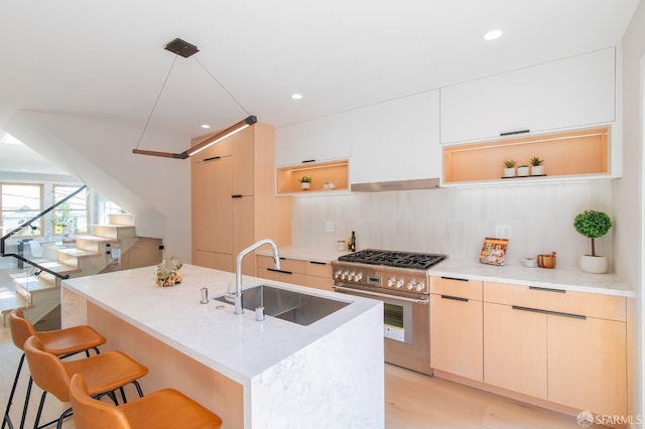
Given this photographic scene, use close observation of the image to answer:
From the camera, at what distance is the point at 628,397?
1843 mm

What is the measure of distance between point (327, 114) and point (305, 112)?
0.23 m

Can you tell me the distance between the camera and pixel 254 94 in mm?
2873

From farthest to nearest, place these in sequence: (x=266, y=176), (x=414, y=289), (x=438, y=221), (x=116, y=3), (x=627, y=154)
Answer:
1. (x=266, y=176)
2. (x=438, y=221)
3. (x=414, y=289)
4. (x=627, y=154)
5. (x=116, y=3)

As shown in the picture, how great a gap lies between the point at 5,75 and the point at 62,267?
2.50 metres

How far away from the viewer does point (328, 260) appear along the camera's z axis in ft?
10.1

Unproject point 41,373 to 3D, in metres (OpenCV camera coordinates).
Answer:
(-1.18, 0.67, 1.32)

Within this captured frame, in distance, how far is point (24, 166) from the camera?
23.4 ft

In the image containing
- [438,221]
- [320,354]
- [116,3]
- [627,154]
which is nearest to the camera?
[320,354]

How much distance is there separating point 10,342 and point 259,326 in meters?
3.67

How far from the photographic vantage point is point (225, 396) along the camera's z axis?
1.43m

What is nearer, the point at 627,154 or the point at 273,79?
the point at 627,154

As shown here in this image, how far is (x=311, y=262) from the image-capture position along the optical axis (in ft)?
10.5

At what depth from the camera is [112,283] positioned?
2.13m

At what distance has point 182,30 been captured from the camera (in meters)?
1.87

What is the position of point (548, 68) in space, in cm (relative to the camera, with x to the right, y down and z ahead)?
(163, -105, 226)

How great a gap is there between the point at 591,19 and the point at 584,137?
0.92 m

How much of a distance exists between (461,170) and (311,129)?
1.66 metres

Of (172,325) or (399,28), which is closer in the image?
(172,325)

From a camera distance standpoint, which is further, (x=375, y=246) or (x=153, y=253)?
(x=153, y=253)

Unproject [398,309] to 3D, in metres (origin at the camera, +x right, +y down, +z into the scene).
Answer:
(0.65, 0.81, 2.67)

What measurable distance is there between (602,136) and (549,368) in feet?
5.58

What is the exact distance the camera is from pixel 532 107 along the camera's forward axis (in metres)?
2.31
